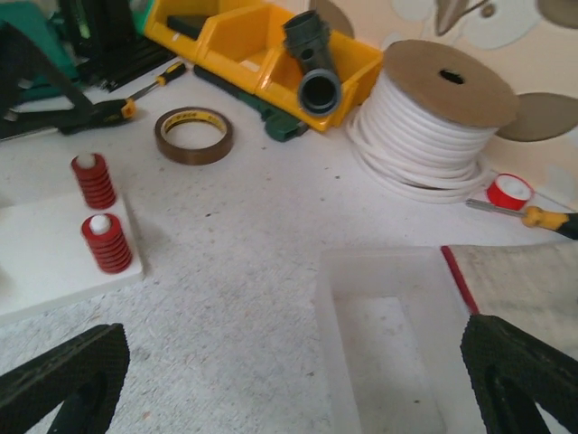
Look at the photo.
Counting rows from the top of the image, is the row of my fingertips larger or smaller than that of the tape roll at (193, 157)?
The row number is larger for the fingertips.
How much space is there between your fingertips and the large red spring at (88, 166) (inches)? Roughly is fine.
It's 12 in.
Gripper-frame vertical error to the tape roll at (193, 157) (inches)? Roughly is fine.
For the arm to point straight at the tape roll at (193, 157), its up/down shift in gripper coordinates is 2 in down.
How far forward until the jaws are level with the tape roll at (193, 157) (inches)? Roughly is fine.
Looks like 13 in.
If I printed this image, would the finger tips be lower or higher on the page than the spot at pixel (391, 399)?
In the image, the finger tips appear higher than the spot at pixel (391, 399).
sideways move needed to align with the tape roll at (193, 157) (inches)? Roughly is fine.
Roughly 5 in left for the tape roll at (193, 157).
